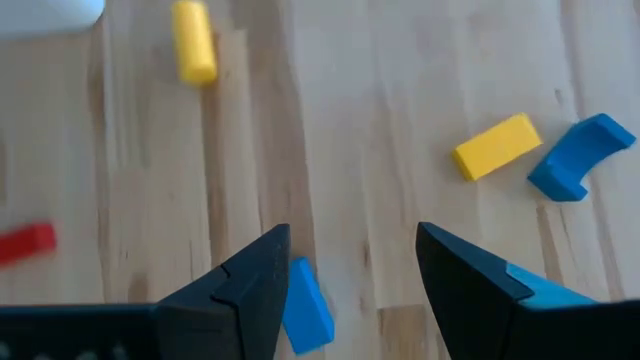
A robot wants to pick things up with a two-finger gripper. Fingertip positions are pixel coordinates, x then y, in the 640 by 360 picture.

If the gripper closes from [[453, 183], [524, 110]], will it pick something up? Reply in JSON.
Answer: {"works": true}

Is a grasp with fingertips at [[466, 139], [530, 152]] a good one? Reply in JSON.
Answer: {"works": false, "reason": "finger_hits_object"}

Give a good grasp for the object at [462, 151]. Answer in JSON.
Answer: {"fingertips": [[475, 121], [509, 176]]}

